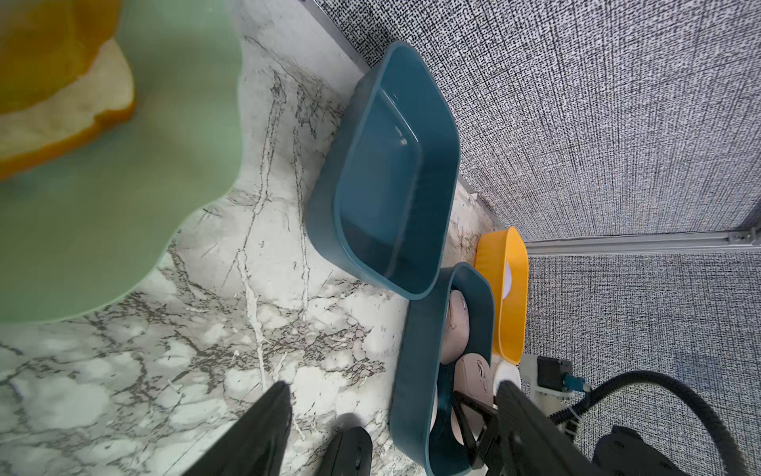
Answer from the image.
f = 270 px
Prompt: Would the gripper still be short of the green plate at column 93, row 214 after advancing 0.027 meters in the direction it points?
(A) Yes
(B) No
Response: (A)

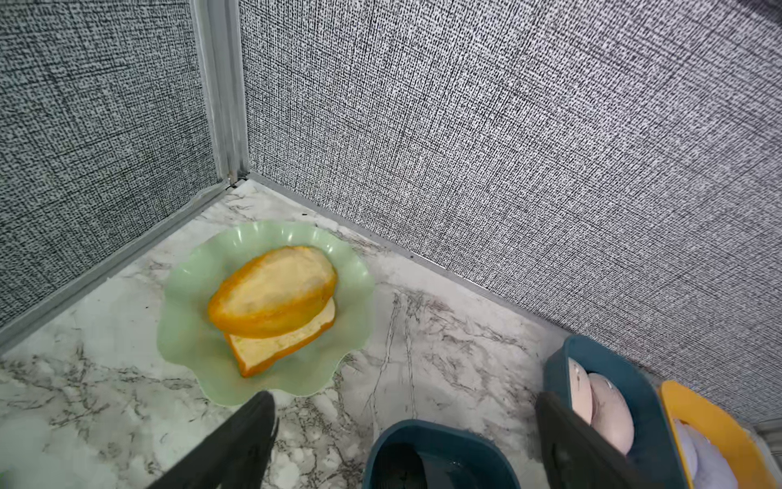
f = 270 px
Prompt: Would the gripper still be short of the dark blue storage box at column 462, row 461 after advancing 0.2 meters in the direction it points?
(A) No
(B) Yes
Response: (A)

